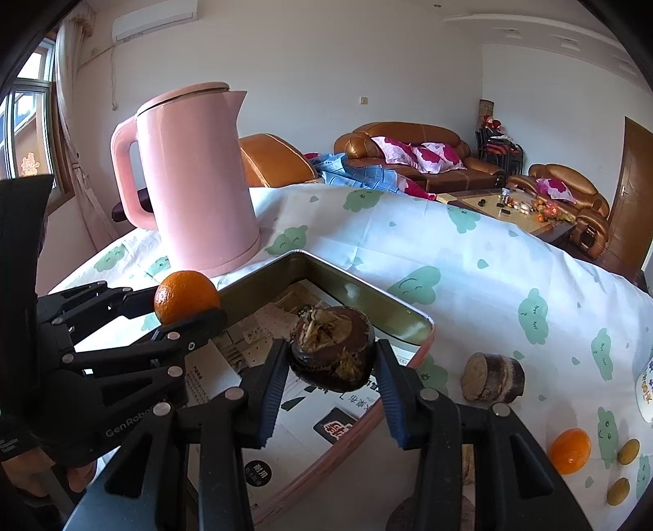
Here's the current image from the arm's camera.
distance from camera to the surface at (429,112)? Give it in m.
It's about 2.62 m away.

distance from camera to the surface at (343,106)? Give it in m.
It's about 2.19 m away.

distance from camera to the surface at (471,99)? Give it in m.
It's about 2.75 m away.

